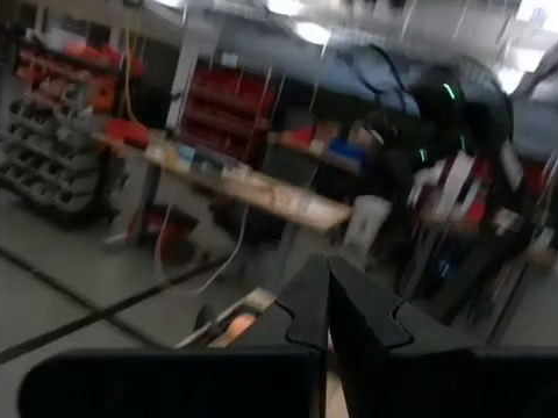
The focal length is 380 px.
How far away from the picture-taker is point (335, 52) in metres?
4.58

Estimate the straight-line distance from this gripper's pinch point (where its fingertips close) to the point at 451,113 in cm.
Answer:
47.2

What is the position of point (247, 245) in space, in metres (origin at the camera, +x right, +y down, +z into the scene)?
(-0.232, 0.270, 2.790)

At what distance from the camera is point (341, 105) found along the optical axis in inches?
183.57

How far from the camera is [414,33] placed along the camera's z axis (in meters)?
3.97

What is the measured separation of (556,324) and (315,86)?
147.90 inches

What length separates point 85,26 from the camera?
13.393 feet

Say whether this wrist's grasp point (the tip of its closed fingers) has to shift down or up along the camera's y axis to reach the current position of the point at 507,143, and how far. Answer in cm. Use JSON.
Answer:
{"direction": "up", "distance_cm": 12.1}

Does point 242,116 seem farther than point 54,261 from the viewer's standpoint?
Yes

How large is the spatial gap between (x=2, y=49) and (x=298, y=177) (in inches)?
126.90

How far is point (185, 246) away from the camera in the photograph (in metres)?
3.07

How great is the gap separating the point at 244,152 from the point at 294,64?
1.26 m

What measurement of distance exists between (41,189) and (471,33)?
4223 mm

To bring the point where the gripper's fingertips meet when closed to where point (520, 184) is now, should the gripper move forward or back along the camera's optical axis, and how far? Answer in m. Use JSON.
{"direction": "forward", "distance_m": 0.511}

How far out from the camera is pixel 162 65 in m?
4.64

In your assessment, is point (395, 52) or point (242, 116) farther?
point (242, 116)

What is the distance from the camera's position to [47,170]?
2939 mm

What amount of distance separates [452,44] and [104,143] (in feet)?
11.48

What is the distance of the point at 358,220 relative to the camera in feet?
13.01

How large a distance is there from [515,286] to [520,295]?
6.1cm

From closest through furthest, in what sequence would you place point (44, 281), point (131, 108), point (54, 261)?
point (44, 281), point (54, 261), point (131, 108)

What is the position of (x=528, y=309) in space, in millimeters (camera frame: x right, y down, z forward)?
(2689, 1083, 3914)

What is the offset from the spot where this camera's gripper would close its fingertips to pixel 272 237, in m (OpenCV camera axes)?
(-0.057, 0.185, 2.608)

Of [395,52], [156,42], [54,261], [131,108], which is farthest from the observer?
[156,42]

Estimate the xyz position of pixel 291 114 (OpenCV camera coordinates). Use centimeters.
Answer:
(16.0, -120.0, 478.3)

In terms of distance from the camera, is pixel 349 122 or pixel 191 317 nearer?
pixel 191 317

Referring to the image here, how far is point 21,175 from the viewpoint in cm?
308.1
